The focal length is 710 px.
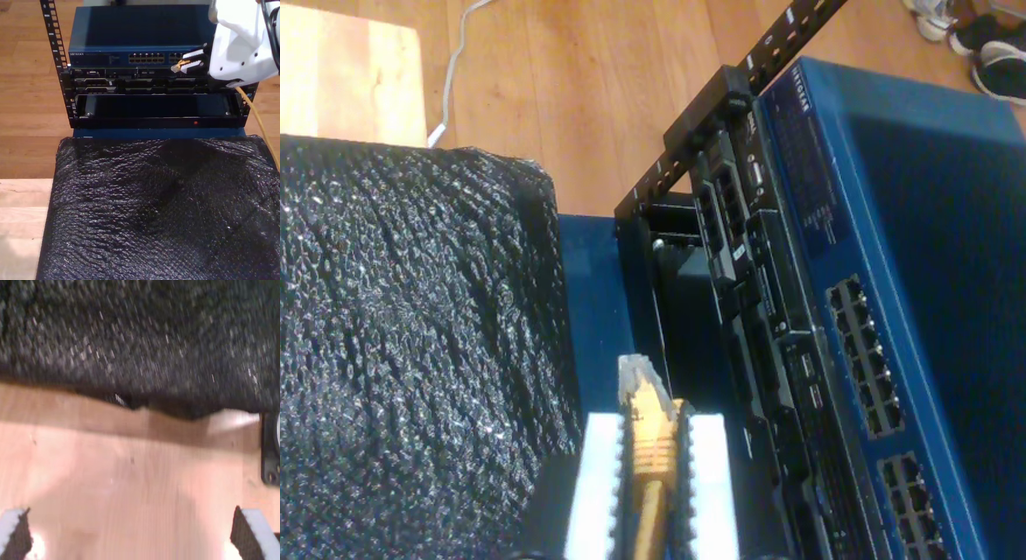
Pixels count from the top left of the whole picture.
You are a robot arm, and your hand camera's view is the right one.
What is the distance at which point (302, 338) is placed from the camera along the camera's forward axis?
1.455 feet

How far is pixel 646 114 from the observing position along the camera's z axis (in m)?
1.93

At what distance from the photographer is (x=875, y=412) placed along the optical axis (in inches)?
15.12

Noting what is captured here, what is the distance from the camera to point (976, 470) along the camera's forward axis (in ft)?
1.20

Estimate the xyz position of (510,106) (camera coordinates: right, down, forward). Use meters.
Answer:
(-0.363, -0.412, 1.725)

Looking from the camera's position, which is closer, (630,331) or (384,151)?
(384,151)

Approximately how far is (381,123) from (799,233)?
40.1 centimetres

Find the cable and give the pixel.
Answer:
(651, 438)

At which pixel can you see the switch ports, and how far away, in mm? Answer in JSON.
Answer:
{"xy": [863, 373], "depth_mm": 393}

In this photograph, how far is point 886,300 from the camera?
1.283 ft

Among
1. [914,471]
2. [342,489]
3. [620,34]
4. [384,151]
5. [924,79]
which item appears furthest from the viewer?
[924,79]

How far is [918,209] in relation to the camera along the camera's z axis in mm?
438

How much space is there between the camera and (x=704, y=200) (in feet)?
1.68

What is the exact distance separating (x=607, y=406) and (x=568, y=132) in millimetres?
1298

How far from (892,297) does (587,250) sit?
0.31m

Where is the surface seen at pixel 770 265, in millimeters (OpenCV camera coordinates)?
(67, -7, 437)

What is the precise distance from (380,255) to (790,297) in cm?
27.5

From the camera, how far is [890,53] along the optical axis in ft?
8.65

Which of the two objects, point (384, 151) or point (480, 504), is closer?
point (480, 504)
